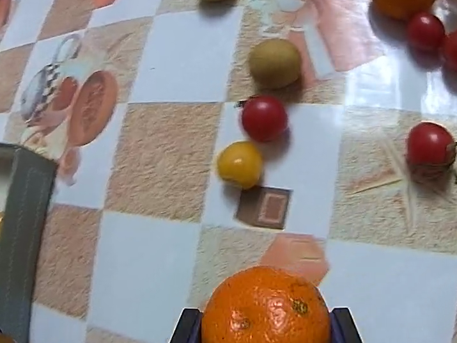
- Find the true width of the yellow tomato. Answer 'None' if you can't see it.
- 2.3 cm
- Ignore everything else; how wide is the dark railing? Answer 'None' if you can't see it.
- None
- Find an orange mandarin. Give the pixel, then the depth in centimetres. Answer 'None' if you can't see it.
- 266,340, 9.3 cm
